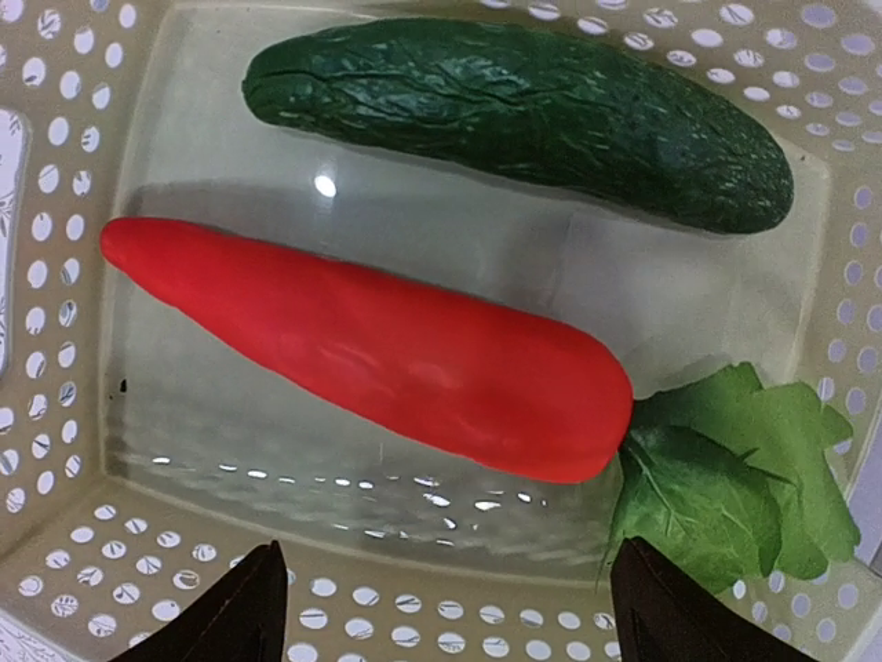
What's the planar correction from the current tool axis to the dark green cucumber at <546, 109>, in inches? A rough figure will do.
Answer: right 1 in and up 4 in
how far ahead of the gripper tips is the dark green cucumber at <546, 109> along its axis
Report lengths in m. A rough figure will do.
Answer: ~0.06 m
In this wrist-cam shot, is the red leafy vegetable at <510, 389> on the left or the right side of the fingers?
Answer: right
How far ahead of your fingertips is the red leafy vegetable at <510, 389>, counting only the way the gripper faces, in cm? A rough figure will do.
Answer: ~3 cm
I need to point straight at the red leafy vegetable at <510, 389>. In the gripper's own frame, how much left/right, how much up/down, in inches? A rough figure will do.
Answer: right 1 in and up 1 in
